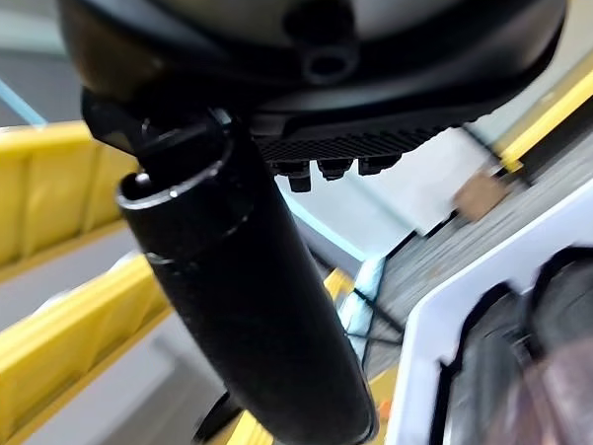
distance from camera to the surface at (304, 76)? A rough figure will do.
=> 5 cm.
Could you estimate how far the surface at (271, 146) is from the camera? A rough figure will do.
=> 7 cm.
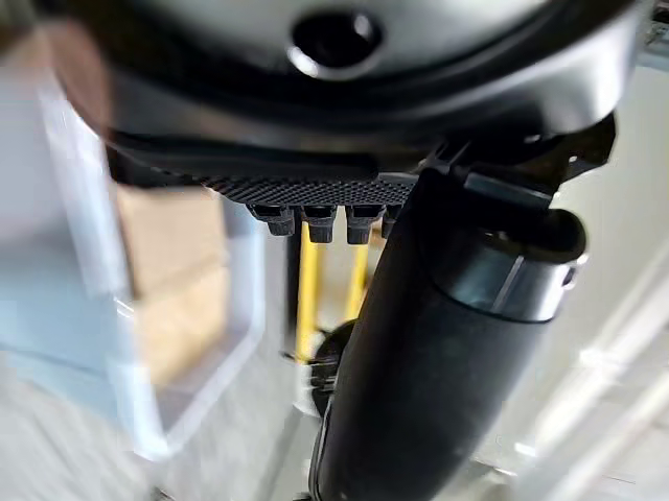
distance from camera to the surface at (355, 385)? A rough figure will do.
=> 7 cm.
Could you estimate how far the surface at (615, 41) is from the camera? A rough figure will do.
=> 4 cm.
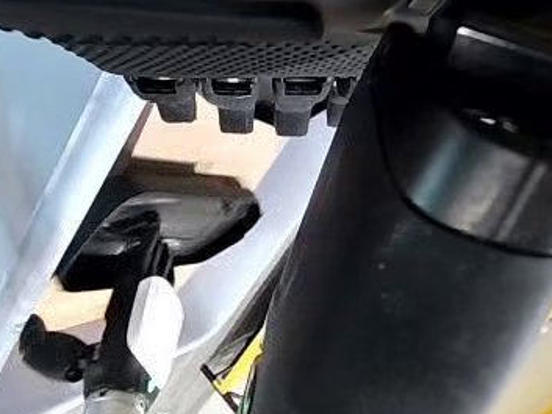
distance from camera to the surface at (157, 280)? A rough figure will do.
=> 48 cm.
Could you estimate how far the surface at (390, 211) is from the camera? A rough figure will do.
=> 6 cm.
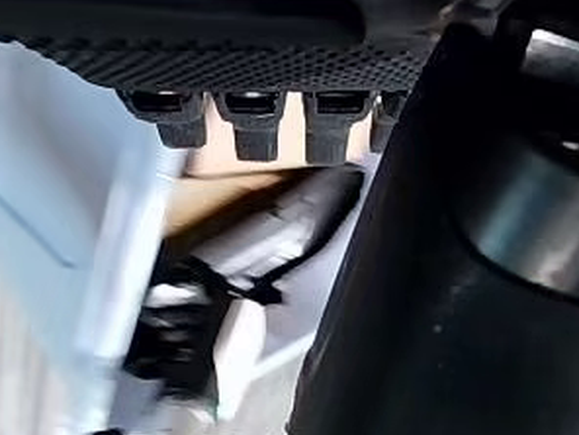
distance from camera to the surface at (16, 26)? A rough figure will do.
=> 6 cm.
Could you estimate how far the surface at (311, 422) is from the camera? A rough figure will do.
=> 7 cm.
